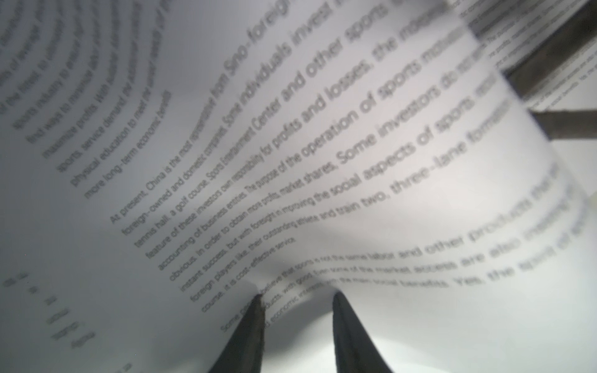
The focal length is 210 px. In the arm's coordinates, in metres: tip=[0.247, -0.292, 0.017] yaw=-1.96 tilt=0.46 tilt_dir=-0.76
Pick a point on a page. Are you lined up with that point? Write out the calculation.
Page: at (334, 109)
Where the gripper would land: (294, 301)
Error right in the picture: about 0.003 m
Error up in the picture: about 0.071 m
Picture right, in the arm's axes = (cos(yaw), sin(yaw)) = (cos(-1.96), sin(-1.96)) = (-0.379, -0.925)
Picture up, in the arm's axes = (-sin(yaw), cos(yaw)) = (0.925, -0.379)
Move = error right * picture right + error up * picture up = 0.003 * (-0.379, -0.925) + 0.071 * (0.925, -0.379) = (0.065, -0.030) m
Target = tip + move = (0.247, -0.292) + (0.065, -0.030) = (0.312, -0.322) m
Length of the move = sqrt(0.065^2 + (-0.030)^2) = 0.072 m
Lined up (within 0.02 m)? 0.072 >= 0.02, so no
